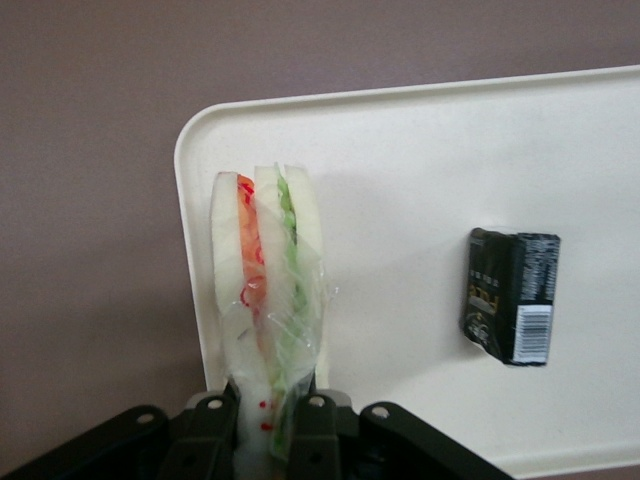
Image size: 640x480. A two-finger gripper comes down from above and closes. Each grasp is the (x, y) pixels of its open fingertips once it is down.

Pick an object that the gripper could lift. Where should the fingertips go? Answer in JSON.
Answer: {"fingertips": [[442, 296], [561, 290]]}

